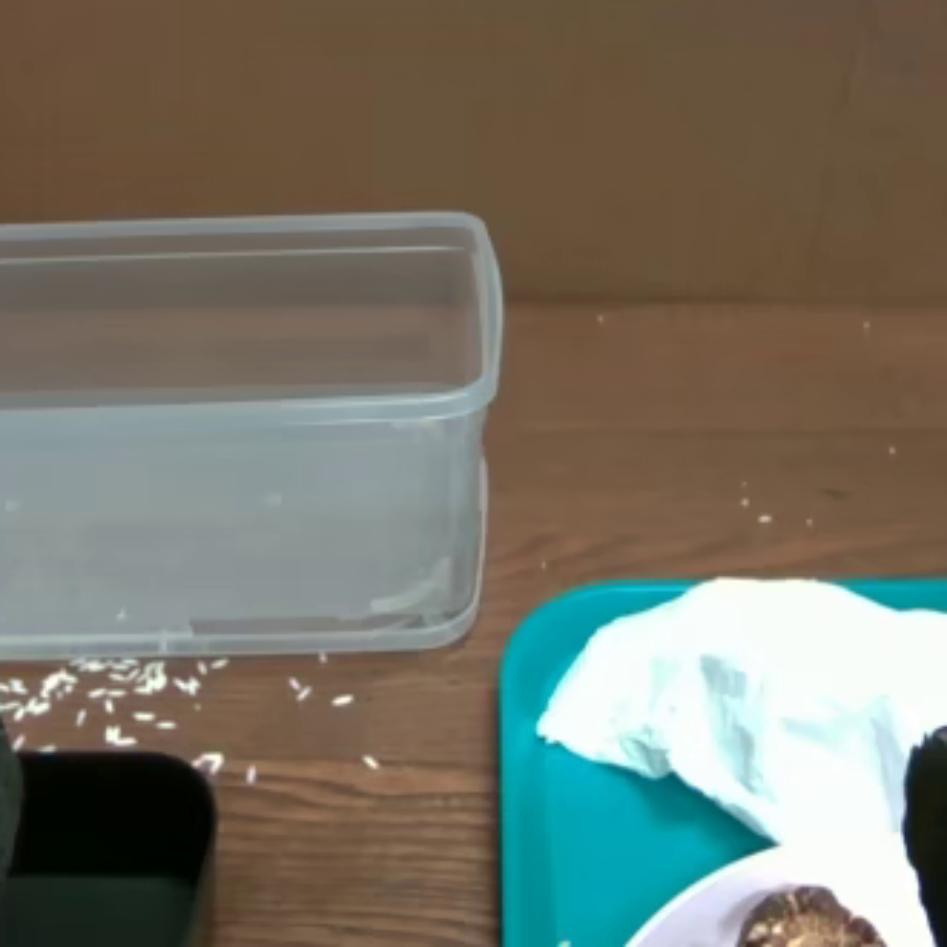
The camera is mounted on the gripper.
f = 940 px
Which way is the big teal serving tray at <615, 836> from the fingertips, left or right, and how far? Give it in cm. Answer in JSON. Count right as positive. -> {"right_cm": 4.3}
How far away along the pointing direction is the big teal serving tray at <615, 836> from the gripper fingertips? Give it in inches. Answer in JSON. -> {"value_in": 4.7}
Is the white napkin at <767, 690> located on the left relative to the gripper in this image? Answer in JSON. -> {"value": false}
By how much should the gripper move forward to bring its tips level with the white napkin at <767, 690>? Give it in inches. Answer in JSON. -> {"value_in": 5.3}
